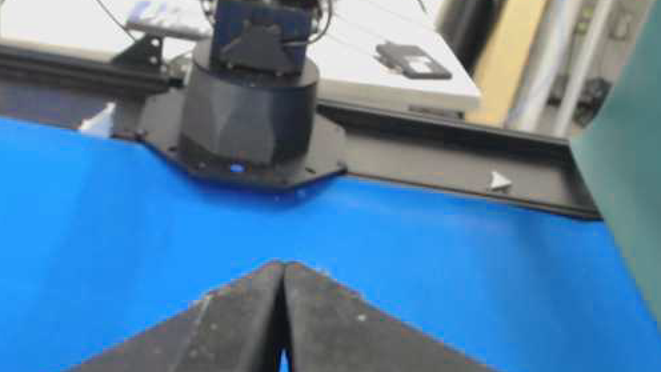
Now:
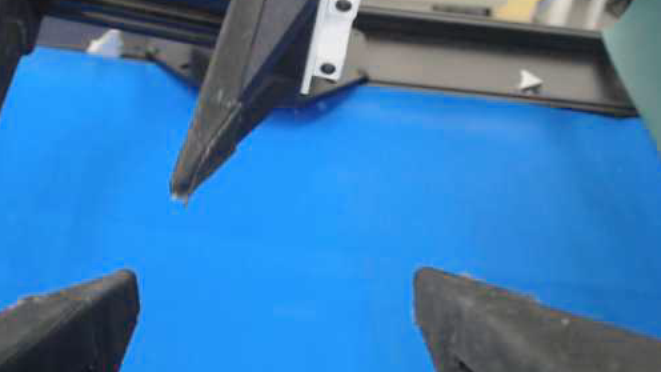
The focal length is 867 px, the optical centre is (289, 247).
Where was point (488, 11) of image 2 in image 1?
[461, 114]
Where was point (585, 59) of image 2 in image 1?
[553, 164]
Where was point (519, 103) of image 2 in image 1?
[488, 201]
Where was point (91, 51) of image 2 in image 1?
[81, 130]
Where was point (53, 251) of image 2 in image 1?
[35, 318]
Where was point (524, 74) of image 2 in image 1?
[494, 175]
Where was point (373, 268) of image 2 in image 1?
hidden
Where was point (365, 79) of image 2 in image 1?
[344, 171]
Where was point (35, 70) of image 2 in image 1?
[27, 144]
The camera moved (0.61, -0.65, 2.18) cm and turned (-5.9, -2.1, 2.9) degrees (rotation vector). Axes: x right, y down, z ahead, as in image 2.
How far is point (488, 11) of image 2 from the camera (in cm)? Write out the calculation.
Same point in image 1: (461, 114)
Lens distortion: small
Without the rotation = (461, 114) rotated by (5.9, 2.1, -2.9) degrees = (489, 10)
Shift in x = 489 - 488 = 1 px, too small to triangulate
Depth ≈ 112.6 cm
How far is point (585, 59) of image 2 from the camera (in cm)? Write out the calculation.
Same point in image 1: (553, 164)
Lens distortion: small
Without the rotation = (553, 164) rotated by (5.9, 2.1, -2.9) degrees = (586, 57)
Shift in y = 57 - 59 = -2 px, too small to triangulate
Depth ≈ 87.4 cm
